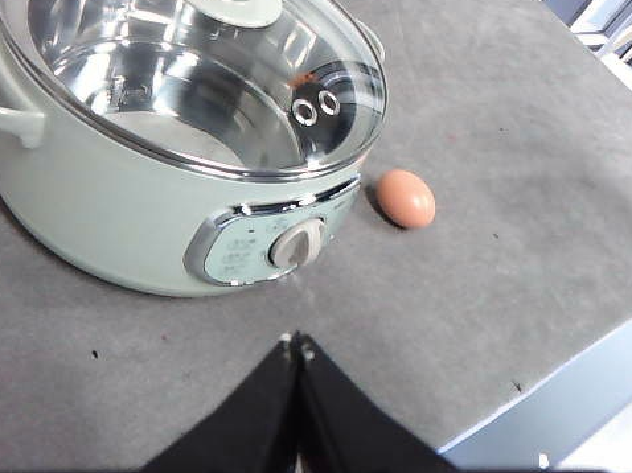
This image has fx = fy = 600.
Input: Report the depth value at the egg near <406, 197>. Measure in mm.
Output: Maybe 521 millimeters.
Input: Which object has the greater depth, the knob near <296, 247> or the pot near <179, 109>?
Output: The pot, by depth.
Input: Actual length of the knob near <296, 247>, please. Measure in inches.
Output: Maybe 1.4 inches.
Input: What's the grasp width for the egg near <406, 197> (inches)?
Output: Around 2.3 inches, I'd say.
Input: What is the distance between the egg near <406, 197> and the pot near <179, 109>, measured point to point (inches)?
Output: The distance is about 8.1 inches.
